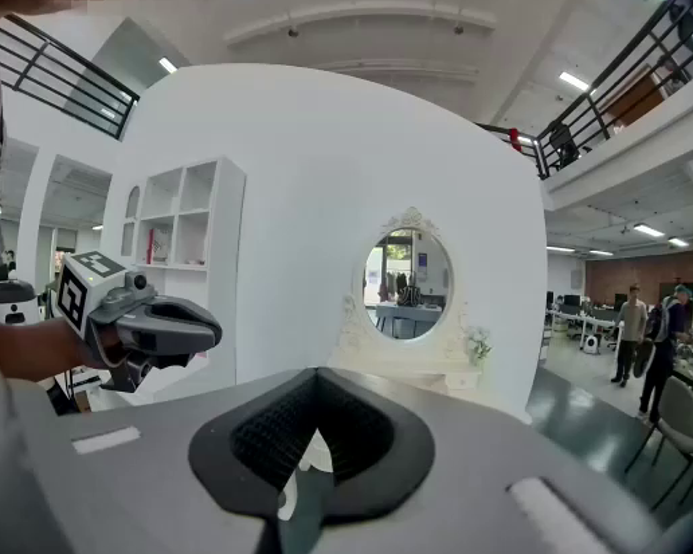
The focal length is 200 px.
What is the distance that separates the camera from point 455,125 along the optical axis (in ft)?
3.312

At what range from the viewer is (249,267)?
110.3 centimetres

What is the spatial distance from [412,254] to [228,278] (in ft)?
3.440

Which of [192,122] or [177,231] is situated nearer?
[177,231]

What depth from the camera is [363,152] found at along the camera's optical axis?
3.409ft

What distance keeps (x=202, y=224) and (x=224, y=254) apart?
0.891ft

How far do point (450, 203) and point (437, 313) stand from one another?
23.28 inches

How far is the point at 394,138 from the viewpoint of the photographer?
1.029 metres

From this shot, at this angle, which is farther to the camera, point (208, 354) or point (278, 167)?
point (278, 167)

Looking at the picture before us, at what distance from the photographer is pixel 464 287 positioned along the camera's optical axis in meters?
0.993

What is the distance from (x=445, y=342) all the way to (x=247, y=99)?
6.818ft

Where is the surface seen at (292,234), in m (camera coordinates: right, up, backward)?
(-0.300, 0.239, -1.077)

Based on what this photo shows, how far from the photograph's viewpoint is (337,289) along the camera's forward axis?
1.061 meters

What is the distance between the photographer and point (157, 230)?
3.435ft

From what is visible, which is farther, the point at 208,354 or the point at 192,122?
the point at 192,122

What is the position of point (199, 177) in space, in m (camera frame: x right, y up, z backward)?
(-0.918, 0.628, -0.990)

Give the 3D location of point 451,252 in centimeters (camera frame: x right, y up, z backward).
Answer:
(54.1, 11.8, -99.1)

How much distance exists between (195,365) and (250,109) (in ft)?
5.709

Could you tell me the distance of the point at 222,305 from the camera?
40.30 inches

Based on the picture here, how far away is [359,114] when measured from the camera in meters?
1.040

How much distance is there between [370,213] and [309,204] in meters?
0.338
